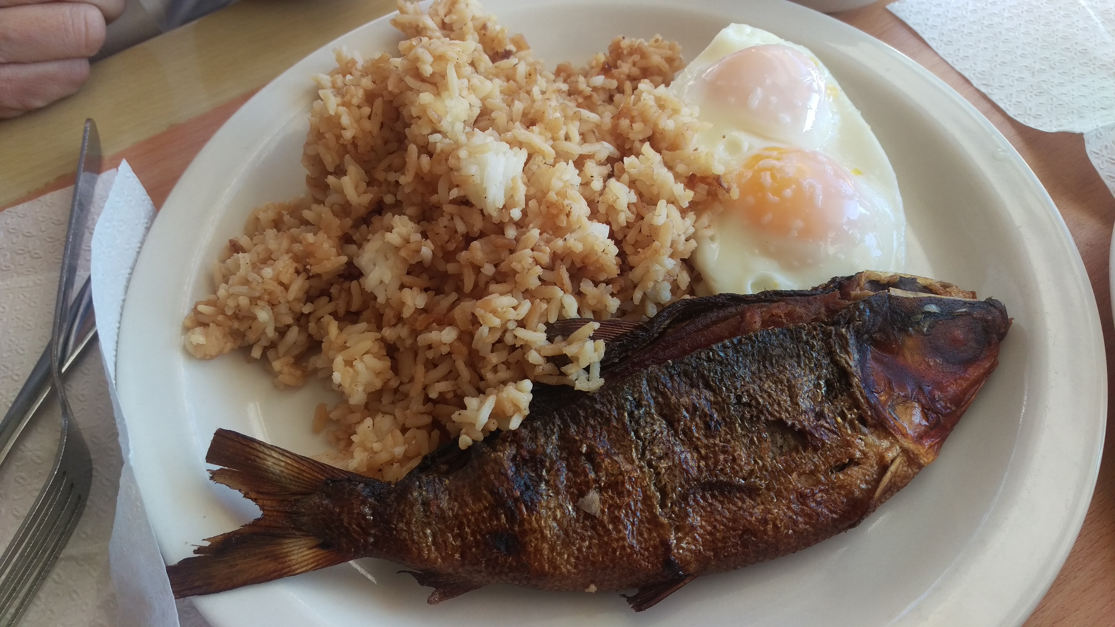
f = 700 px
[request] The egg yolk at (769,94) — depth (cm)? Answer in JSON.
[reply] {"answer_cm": 23.1}
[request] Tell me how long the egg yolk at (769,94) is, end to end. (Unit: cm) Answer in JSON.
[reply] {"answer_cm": 4.4}
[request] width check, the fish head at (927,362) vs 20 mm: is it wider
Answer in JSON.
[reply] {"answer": true}
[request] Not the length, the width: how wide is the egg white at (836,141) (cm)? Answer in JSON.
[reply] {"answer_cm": 8.4}
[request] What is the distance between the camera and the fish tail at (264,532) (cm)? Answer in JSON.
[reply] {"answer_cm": 16.8}
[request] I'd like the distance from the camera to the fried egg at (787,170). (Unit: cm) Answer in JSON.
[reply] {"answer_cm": 21.5}
